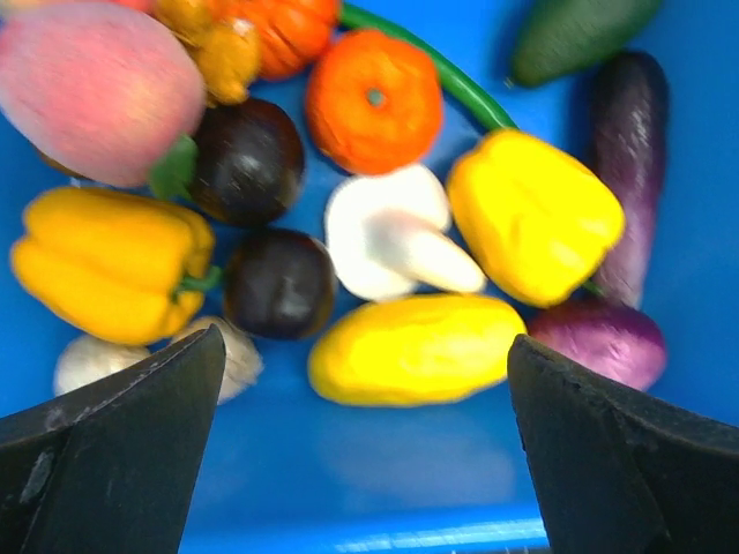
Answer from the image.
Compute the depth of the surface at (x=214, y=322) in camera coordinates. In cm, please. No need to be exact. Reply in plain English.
The depth of the surface at (x=214, y=322) is 27 cm.

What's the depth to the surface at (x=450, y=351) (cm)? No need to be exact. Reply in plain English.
The range from the camera to the surface at (x=450, y=351) is 25 cm.

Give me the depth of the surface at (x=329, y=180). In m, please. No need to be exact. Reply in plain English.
The surface at (x=329, y=180) lies at roughly 0.29 m from the camera.

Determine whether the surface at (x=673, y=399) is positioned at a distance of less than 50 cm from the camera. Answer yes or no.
Yes

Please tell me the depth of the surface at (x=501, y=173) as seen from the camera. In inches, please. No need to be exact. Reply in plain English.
From where the picture was taken, the surface at (x=501, y=173) is about 10 in away.

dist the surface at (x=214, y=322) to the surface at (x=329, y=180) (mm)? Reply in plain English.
In the real scene, the surface at (x=214, y=322) and the surface at (x=329, y=180) are separated by 102 mm, point to point.

